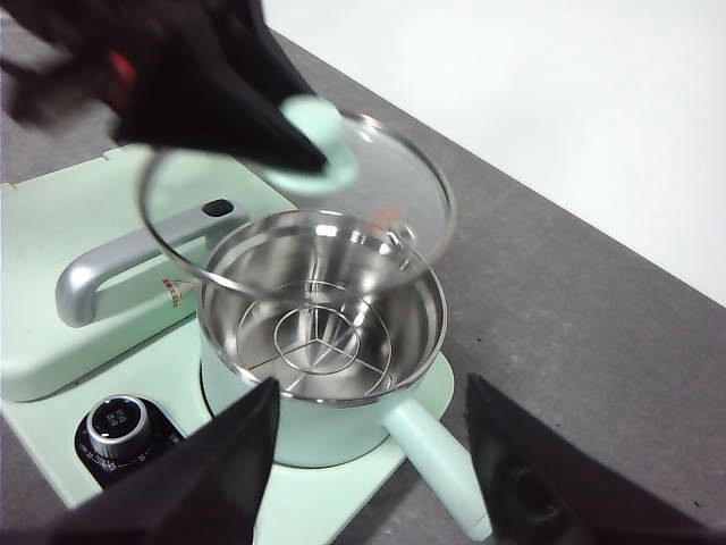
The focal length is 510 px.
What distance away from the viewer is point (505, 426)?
0.308 feet

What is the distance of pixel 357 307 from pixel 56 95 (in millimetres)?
232

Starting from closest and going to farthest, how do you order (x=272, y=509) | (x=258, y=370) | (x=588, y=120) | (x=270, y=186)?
(x=272, y=509), (x=258, y=370), (x=270, y=186), (x=588, y=120)

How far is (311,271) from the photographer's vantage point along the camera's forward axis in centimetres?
37.2

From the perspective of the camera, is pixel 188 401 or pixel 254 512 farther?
pixel 188 401

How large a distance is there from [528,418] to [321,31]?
0.85m

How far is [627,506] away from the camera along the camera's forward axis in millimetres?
70

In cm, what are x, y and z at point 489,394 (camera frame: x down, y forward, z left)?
(2.6, 10.8, -2.5)

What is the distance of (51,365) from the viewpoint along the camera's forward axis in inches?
12.32

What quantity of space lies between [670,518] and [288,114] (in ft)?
0.61

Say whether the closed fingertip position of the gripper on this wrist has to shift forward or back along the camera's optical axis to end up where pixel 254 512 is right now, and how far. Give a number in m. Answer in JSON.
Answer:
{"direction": "back", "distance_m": 0.019}

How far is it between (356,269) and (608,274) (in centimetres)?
39.4

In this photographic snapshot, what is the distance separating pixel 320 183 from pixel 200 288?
0.435 ft

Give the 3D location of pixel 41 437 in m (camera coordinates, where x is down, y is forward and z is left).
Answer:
(0.100, 0.308, 0.198)

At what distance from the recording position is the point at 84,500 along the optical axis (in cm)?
29.1

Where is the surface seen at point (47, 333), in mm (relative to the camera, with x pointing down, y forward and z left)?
(39, 319, 202)

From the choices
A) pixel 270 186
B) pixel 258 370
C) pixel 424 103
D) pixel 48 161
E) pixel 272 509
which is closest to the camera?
pixel 272 509

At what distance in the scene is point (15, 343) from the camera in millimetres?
311

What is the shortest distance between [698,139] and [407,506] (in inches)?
19.64

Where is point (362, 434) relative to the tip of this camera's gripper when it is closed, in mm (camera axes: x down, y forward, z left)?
(70, 188, 7)

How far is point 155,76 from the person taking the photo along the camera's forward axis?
0.19 metres

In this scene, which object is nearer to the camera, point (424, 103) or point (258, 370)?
point (258, 370)

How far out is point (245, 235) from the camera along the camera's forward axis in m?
0.34

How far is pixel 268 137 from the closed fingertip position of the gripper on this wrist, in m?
0.12

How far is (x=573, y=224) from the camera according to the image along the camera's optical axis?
26.99 inches

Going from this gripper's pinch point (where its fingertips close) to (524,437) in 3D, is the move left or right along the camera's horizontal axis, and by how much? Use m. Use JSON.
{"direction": "right", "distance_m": 0.026}
